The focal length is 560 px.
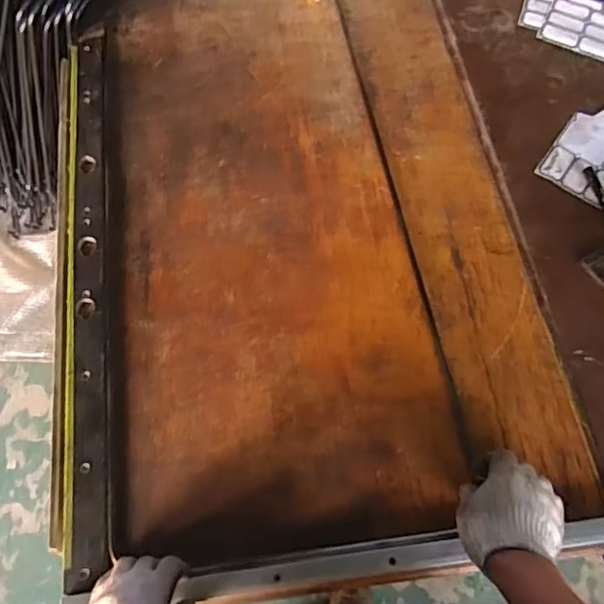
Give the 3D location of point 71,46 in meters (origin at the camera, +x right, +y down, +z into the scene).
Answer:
(-0.409, -0.452, 0.987)

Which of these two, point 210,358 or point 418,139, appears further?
point 418,139

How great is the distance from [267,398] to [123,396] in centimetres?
18.8

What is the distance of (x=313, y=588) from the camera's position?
631mm

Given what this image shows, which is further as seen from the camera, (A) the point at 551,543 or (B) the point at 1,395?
(B) the point at 1,395

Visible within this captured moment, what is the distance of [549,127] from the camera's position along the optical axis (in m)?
0.95

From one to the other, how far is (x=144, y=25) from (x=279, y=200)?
17.45 inches

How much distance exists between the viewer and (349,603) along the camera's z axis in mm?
1269

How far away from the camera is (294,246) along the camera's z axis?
2.730 ft

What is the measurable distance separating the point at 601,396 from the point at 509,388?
0.442 feet

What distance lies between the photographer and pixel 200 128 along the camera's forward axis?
91.8 cm

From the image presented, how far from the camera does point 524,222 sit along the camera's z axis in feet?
2.87

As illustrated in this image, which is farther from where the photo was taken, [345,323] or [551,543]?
[345,323]

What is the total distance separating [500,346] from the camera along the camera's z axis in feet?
2.52

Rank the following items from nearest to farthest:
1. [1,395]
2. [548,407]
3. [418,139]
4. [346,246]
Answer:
[548,407] < [346,246] < [418,139] < [1,395]

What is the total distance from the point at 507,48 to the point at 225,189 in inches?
22.46

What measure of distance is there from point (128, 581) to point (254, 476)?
0.19 meters

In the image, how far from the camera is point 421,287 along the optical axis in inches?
31.60

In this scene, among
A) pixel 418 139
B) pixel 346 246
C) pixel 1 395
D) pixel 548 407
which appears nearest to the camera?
pixel 548 407

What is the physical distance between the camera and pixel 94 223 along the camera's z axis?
0.83 meters

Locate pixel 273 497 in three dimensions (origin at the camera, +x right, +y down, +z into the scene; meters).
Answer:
(-0.036, 0.239, 0.683)

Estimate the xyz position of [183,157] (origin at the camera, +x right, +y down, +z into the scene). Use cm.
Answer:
(-19.0, -23.0, 89.4)

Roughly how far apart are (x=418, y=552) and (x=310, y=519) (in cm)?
12.9
